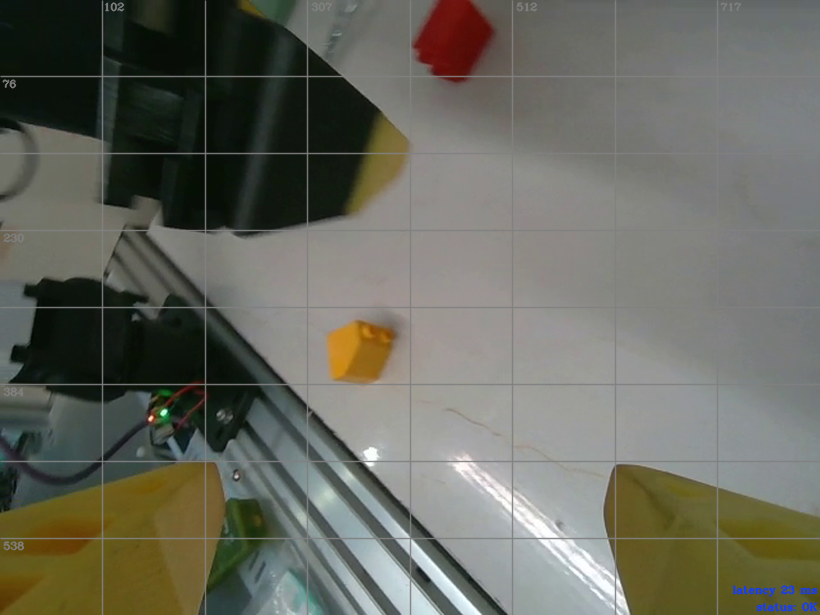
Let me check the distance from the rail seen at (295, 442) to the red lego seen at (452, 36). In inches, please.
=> The distance is about 12.0 in.
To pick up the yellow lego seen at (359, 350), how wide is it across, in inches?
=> Best guess: 1.6 in.
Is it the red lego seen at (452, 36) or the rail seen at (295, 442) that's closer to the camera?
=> That would be the red lego.
